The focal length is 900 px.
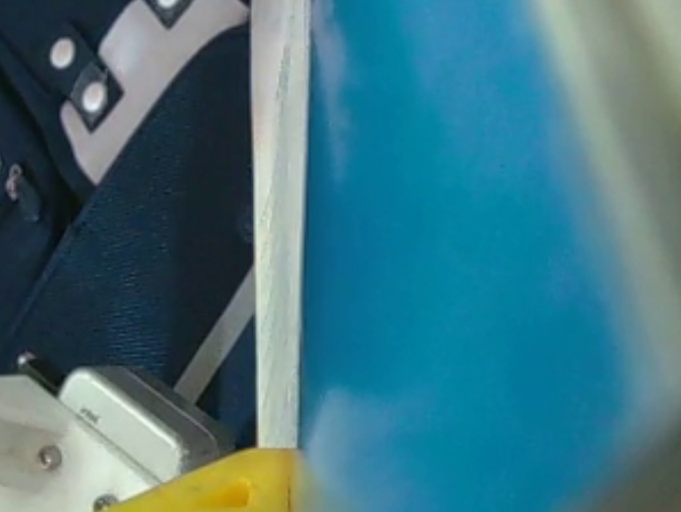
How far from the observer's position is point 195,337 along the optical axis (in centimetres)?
32.5

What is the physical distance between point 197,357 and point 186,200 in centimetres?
5.9

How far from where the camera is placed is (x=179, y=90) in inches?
13.85

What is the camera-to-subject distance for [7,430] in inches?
8.44

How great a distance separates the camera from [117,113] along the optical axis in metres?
0.385

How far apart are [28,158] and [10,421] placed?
228 mm

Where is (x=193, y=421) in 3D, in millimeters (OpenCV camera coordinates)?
(-36, 40, 221)

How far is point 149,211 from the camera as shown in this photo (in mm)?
350

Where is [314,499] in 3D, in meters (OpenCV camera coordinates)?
(-0.002, 0.021, 0.080)

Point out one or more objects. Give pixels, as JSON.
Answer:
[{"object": "blue book", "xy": [474, 197]}]

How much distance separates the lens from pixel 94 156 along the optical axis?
38.6cm

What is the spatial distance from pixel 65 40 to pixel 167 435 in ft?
0.866

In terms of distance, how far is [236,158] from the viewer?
322mm

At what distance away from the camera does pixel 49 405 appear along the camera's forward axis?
21.8 cm

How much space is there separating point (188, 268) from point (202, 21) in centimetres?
10.5
